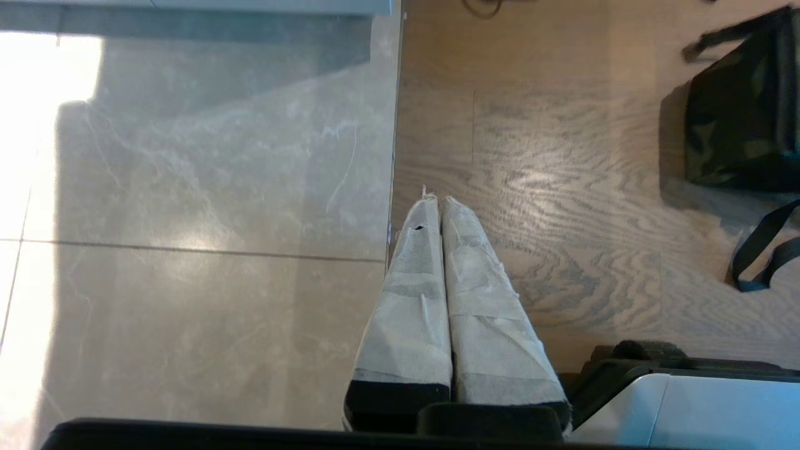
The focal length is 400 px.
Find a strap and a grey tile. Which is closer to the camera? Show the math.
Strap: at (767, 235), depth ≈ 61.2 cm
Grey tile: at (226, 141), depth ≈ 67.4 cm
Depths: 61.2 < 67.4
Answer: strap
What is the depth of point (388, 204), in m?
0.656
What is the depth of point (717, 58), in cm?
67.8
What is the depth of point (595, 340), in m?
0.624
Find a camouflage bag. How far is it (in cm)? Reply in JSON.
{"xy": [742, 145], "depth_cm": 53.9}
